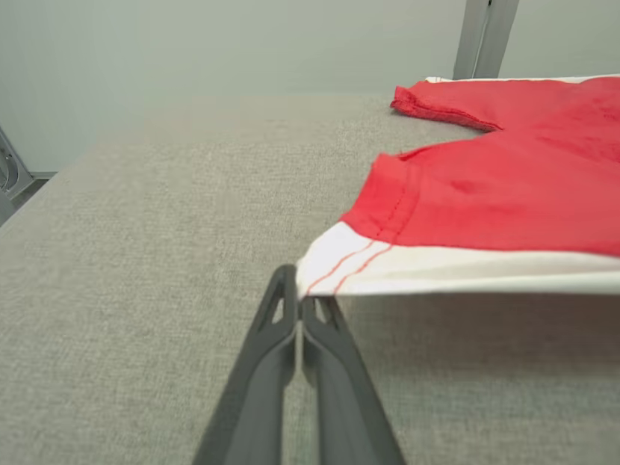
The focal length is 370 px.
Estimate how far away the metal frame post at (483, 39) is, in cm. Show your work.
Actual size ≈ 7.4 cm
Endpoints: (460, 34), (506, 44)
Size in pixels = √((506 - 460)² + (44 - 34)²) = 47 px
Distance from the camera = focal length · actual size / size in pixels = 370 · 7.4 / 47 = 58.3 cm
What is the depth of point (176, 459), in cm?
12.8
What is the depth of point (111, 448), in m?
0.133
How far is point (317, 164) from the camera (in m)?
0.247
